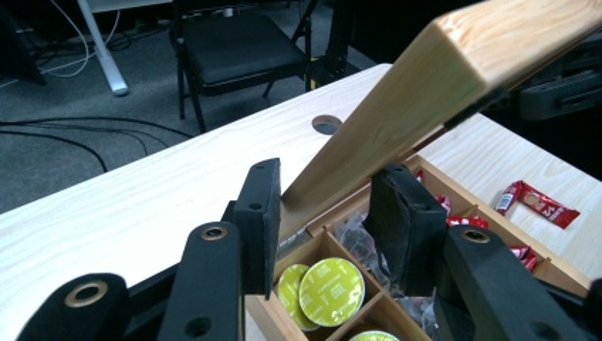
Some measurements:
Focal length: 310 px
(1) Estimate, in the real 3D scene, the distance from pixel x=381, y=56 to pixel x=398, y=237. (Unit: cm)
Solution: 157.4 centimeters.
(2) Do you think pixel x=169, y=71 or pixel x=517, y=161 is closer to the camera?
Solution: Pixel x=517, y=161.
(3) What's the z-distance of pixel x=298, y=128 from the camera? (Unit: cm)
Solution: 47.1 centimeters.
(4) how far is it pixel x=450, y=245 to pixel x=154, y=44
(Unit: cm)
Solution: 217.3 centimeters.
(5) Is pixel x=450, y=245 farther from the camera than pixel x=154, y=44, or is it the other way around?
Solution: Pixel x=154, y=44.
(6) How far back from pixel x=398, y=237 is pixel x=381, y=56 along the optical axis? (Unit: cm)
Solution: 141.9 centimeters.
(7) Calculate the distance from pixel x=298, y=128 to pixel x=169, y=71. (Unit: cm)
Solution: 148.0 centimeters.
